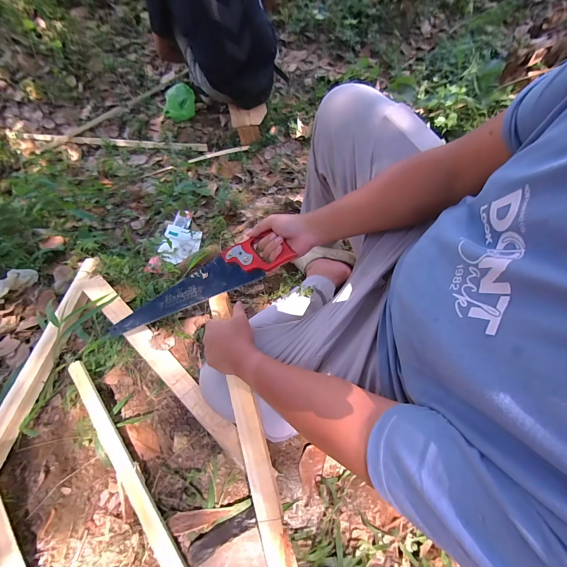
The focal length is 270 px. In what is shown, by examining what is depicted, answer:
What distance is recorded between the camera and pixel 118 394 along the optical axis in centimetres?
60.6

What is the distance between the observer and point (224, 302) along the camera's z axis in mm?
555

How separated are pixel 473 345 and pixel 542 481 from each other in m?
0.10

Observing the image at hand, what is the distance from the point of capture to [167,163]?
146.1 cm

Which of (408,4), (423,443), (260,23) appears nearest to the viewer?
(423,443)

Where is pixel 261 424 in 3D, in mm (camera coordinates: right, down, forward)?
(-39, 250, 472)

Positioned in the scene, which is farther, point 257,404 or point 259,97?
point 259,97

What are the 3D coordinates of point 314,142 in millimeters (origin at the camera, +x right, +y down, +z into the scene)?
(67, -299, 566)

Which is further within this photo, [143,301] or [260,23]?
[260,23]

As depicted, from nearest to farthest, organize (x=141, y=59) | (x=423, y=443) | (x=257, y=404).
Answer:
(x=423, y=443)
(x=257, y=404)
(x=141, y=59)

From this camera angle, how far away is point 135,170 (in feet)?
4.77

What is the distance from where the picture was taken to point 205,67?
48.68 inches

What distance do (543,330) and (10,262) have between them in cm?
126.2

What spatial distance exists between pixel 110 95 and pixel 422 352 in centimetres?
222.4

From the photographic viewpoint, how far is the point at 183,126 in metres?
1.60

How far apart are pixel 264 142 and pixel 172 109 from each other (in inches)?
23.48

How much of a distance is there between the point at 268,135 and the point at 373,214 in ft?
4.08

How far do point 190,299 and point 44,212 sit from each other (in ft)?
3.12

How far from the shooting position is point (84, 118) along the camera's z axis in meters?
1.60

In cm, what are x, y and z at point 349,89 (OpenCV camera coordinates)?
(12.5, -36.5, 50.2)

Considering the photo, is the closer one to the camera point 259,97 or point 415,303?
point 415,303

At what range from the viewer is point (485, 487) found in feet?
0.62

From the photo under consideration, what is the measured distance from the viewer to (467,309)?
253 millimetres
